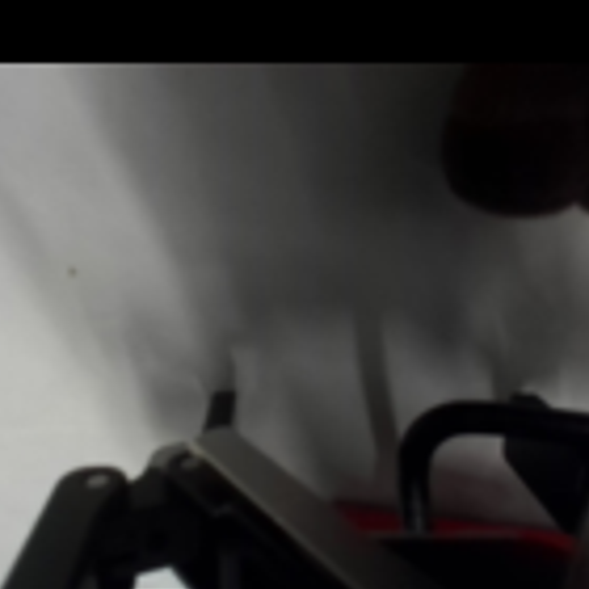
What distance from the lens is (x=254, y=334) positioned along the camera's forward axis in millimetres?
155

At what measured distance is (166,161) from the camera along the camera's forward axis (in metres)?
0.137

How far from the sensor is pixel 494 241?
14.6 centimetres

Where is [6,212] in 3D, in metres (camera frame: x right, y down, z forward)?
(-0.081, -0.023, 0.141)

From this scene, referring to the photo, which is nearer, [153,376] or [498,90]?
[498,90]

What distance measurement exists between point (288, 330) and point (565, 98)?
0.291 ft

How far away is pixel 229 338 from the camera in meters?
0.156

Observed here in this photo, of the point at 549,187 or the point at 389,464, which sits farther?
the point at 389,464

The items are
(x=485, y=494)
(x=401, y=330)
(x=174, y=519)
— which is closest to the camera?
(x=174, y=519)

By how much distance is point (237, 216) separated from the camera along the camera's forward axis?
0.142 meters

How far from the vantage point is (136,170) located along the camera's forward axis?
13.8cm

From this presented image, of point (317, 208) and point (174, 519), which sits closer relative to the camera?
point (174, 519)

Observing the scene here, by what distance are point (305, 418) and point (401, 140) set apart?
0.294 feet

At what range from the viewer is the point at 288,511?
83 mm

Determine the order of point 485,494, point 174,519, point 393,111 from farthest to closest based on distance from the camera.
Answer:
point 485,494 > point 393,111 > point 174,519

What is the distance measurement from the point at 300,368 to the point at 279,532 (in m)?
0.082

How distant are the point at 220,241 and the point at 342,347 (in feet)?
0.161

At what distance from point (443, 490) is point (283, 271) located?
0.328ft

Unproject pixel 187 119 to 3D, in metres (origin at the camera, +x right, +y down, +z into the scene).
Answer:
(-0.028, -0.045, 0.133)

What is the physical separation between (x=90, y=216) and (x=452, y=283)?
0.343 feet

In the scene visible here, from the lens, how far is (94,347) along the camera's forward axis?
0.513 feet

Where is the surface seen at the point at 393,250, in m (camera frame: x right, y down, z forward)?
(0.028, -0.012, 0.147)

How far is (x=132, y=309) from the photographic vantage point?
152 mm
